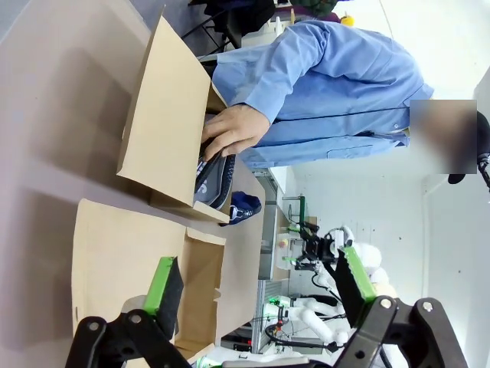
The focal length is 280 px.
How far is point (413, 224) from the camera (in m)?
3.512
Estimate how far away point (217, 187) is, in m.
0.586
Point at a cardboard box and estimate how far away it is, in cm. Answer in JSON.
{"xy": [174, 95], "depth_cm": 37.8}
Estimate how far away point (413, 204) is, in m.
3.625
